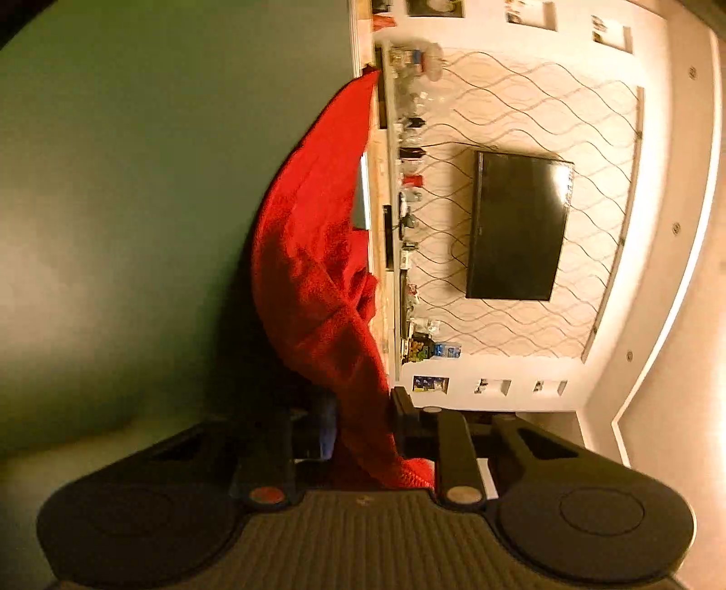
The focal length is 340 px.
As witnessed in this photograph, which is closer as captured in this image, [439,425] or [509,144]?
[439,425]

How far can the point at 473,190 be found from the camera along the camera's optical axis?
2.159m

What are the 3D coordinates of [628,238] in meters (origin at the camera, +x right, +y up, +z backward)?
(2.058, 0.584, -2.046)

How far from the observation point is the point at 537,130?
186.1 centimetres

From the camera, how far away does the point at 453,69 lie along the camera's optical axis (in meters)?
1.685

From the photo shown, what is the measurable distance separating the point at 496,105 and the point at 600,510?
7.813 feet

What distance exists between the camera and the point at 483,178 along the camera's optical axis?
2018 mm

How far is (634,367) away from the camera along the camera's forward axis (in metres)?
2.194

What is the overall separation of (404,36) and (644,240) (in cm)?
234.3

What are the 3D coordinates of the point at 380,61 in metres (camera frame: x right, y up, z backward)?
(0.067, 1.419, -1.531)

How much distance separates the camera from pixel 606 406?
8.263ft

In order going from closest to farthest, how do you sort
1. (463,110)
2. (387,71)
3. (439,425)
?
(439,425), (387,71), (463,110)

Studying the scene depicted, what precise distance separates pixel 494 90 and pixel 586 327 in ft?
6.940

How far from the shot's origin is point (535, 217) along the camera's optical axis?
2098 mm

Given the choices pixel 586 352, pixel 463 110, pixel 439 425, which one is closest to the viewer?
pixel 439 425

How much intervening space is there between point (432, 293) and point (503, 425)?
2.633 metres

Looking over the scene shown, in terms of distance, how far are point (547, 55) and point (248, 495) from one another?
2564mm

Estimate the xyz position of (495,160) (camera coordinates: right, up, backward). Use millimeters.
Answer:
(828, 987, -1945)

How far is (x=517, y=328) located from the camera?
2.701 meters

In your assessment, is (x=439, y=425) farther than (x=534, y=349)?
No

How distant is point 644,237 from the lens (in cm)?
200.2

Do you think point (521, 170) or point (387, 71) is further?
point (521, 170)

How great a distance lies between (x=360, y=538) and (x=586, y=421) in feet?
12.205
